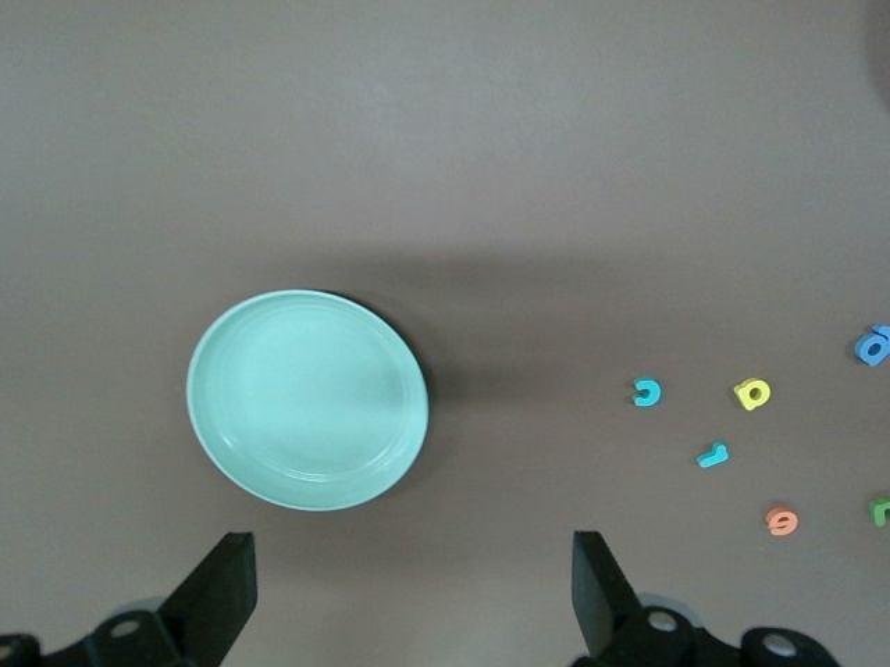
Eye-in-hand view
Tell me which way, left or right, the TCP should go for the blue plate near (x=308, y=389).
Left

How much more forward travel do the fingers need to be level with the blue plate? No need to be exact.
Approximately 0.30 m

